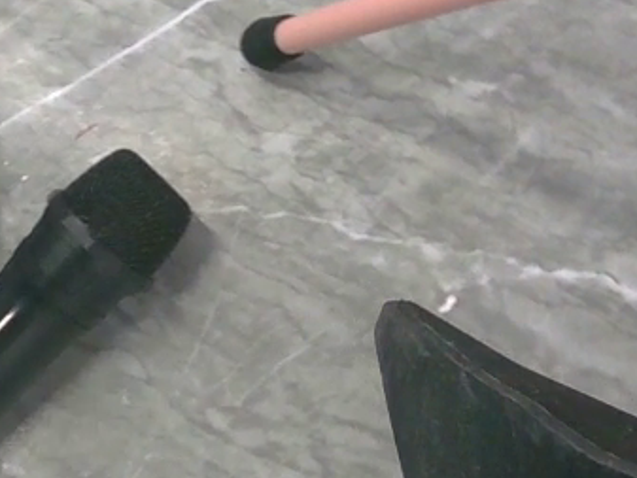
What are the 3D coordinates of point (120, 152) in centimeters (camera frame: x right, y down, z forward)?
(-7.3, -3.2, 29.4)

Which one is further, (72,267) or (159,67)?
(159,67)

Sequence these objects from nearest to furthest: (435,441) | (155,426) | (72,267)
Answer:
(435,441) < (72,267) < (155,426)

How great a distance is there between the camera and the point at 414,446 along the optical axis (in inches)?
5.16

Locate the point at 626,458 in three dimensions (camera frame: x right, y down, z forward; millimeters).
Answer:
(28, 20, 83)

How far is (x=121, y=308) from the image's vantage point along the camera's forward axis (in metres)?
0.316

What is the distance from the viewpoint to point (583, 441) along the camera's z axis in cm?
8.8

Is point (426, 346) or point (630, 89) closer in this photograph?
point (426, 346)

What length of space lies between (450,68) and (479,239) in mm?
67

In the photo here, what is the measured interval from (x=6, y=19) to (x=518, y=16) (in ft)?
0.691

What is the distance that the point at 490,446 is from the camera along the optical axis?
0.101 meters

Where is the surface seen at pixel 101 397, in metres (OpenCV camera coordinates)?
(-0.085, 0.062, 0.311)

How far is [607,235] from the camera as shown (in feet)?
1.051

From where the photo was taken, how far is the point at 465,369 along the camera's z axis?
110mm

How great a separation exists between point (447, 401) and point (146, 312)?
0.714 feet

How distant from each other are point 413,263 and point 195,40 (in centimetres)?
12.5

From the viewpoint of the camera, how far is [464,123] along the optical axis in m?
0.327

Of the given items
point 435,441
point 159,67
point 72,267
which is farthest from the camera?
point 159,67

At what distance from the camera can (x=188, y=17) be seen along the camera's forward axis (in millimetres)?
335

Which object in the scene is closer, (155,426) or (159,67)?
(155,426)

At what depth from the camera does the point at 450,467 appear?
0.115 metres

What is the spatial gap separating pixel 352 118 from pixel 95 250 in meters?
0.116
